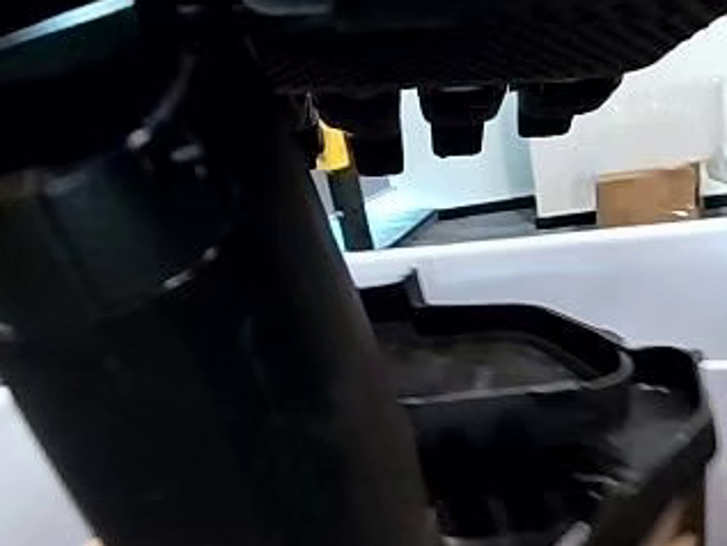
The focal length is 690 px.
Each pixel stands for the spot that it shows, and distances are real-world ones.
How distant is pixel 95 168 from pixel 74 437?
2.2 cm

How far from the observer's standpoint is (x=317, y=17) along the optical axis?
0.189 ft

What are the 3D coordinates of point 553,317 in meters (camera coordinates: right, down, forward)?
(0.092, 0.022, 0.331)

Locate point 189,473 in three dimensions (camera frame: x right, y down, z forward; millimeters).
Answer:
(-15, 17, 57)

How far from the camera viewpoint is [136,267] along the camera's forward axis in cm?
5.1

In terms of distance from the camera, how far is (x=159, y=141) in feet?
0.163

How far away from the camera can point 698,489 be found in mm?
250

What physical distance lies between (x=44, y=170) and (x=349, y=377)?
3.0 centimetres

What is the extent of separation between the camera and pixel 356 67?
67 millimetres

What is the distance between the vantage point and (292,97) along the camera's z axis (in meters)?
0.074

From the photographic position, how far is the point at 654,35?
65mm

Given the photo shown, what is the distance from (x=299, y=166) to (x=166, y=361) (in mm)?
20

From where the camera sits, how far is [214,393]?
5.5 cm

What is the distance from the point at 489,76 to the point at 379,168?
2.20 inches

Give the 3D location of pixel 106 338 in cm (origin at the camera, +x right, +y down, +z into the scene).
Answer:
(-1.9, 0.5, 5.2)

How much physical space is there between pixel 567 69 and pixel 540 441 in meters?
0.216

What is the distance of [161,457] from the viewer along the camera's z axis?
56 millimetres
